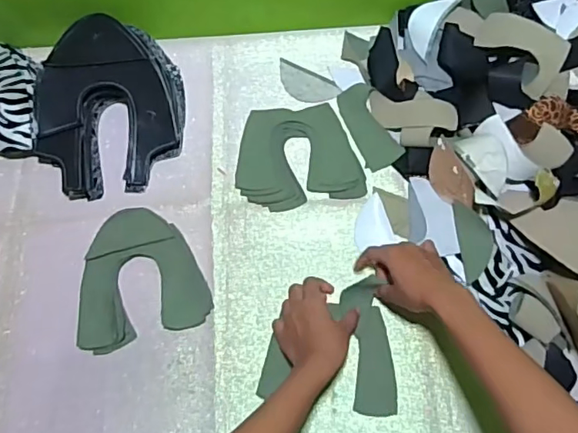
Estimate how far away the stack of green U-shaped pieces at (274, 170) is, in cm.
73.2
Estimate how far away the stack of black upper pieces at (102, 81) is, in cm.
73.7
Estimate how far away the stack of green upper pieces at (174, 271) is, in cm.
68.2
